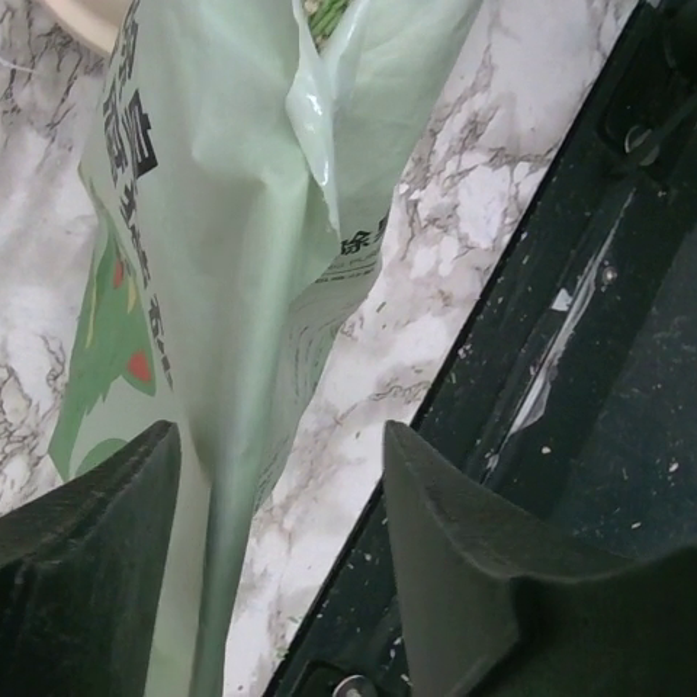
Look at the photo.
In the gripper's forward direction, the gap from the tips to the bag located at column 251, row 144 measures 1.3 inches.
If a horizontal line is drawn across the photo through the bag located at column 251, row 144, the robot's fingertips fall below it.
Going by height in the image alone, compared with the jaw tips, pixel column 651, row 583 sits lower.
